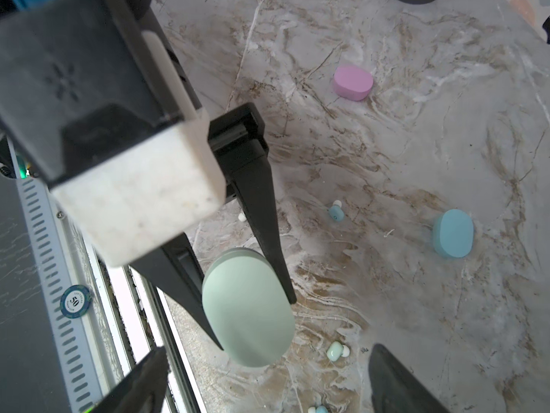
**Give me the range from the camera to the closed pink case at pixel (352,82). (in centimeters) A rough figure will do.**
The camera is 38 cm from the closed pink case at pixel (352,82).

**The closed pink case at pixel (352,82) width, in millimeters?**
Just about 59 mm.

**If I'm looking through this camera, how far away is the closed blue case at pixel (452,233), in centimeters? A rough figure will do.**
About 32 cm.

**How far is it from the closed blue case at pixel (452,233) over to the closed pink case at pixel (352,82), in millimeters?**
Roughly 241 mm in a straight line.

